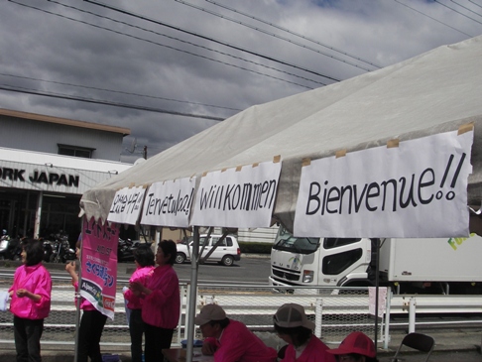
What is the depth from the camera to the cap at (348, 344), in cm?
280.0
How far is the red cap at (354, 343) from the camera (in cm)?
280.0
